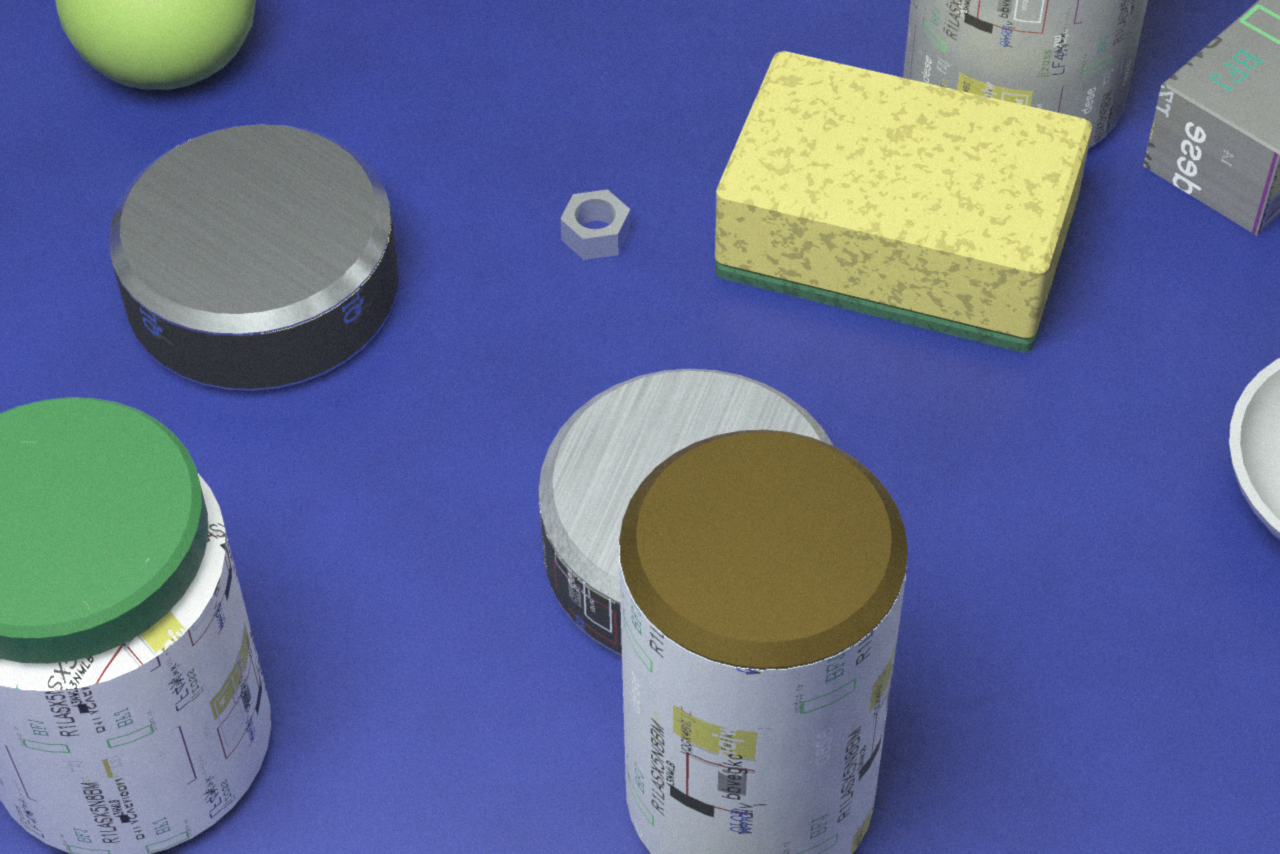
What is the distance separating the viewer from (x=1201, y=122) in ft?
2.460

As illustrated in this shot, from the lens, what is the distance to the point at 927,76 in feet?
2.536

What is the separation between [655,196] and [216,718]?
0.827ft

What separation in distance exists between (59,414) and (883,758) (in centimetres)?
23.6

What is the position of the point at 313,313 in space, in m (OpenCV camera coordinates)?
(-0.096, -0.033, 0.707)

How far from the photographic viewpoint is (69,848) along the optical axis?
627mm

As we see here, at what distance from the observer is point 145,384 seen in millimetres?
732

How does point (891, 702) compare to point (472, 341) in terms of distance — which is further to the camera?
point (472, 341)

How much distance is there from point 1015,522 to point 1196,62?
0.168 m

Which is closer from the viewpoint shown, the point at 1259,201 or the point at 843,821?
the point at 843,821

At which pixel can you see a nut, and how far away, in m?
(595, 211), 0.767 m

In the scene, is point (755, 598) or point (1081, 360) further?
point (1081, 360)

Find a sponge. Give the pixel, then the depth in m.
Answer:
(900, 200), 0.721 m

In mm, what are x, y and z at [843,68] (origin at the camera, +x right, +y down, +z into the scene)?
(64, -112, 755)

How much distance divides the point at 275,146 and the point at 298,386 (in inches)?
2.99

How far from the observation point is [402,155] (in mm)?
789

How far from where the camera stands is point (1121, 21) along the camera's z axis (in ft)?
2.431

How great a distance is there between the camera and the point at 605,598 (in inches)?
25.51

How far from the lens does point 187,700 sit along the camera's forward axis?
0.589 meters
